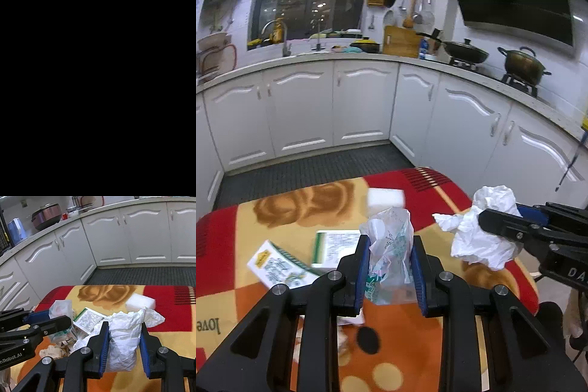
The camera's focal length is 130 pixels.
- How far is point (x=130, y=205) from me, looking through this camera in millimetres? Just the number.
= 954
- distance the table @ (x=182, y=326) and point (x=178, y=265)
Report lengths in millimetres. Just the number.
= 1238
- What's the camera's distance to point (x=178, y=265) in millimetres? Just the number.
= 1173
